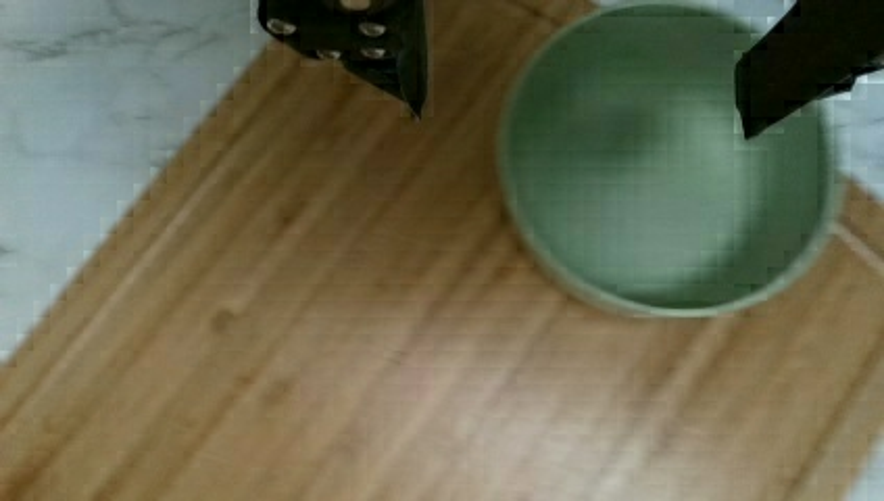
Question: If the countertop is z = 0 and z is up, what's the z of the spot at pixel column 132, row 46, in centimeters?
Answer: Its height is 0 cm.

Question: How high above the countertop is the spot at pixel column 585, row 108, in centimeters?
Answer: Its height is 3 cm.

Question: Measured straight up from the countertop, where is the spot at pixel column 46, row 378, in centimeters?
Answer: Its height is 2 cm.

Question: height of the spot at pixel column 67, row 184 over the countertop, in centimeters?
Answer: Its height is 0 cm.

